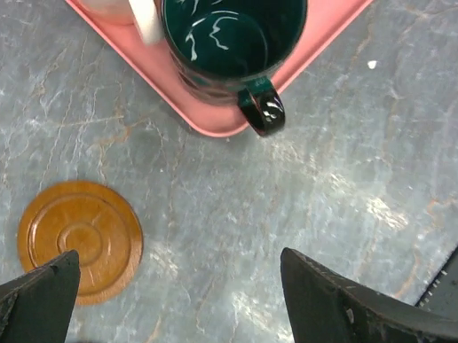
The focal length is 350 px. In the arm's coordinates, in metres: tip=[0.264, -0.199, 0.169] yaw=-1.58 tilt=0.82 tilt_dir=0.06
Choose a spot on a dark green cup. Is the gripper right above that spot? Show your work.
Dark green cup: at (228, 44)
Spot straight below the gripper: (193, 227)
Gap right in the image: about 0.030 m
Gap up in the image: about 0.152 m
Image right, in the arm's axes = (cos(yaw), sin(yaw)) = (cos(-1.58), sin(-1.58)) = (-0.009, -1.000)
Image up, in the arm's axes = (-sin(yaw), cos(yaw)) = (1.000, -0.009)
Move = gap right * image right + gap up * image up = 0.030 * (-0.009, -1.000) + 0.152 * (1.000, -0.009) = (0.152, -0.031) m
New position = tip + move = (0.264, -0.199) + (0.152, -0.031) = (0.416, -0.230) m
Length of the move = sqrt(0.152^2 + (-0.031)^2) = 0.155 m
Lined up (within 0.02 m)? 0.155 >= 0.02, so no
